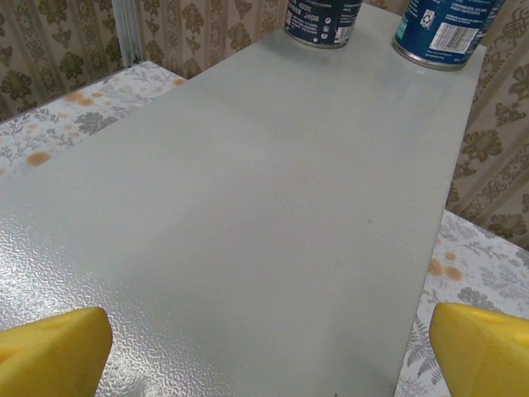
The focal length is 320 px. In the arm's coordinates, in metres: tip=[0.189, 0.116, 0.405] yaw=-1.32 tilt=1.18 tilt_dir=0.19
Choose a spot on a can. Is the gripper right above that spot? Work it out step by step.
Can: at (322, 24)
Spot straight below the gripper: (253, 365)
Offset right in the picture ~ 0.060 m
Offset up in the picture ~ 0.298 m
Picture right, in the arm's axes = (cos(yaw), sin(yaw)) = (cos(-1.32), sin(-1.32)) = (0.248, -0.969)
Picture up, in the arm's axes = (-sin(yaw), cos(yaw)) = (0.969, 0.248)
Move = offset right * picture right + offset up * picture up = 0.060 * (0.248, -0.969) + 0.298 * (0.969, 0.248) = (0.304, 0.016) m
Goal = tip + move = (0.189, 0.116) + (0.304, 0.016) = (0.493, 0.132) m
Length of the move = sqrt(0.304**2 + 0.016**2) = 0.304 m
Lined up (within 0.02 m)? 0.304 >= 0.02, so no
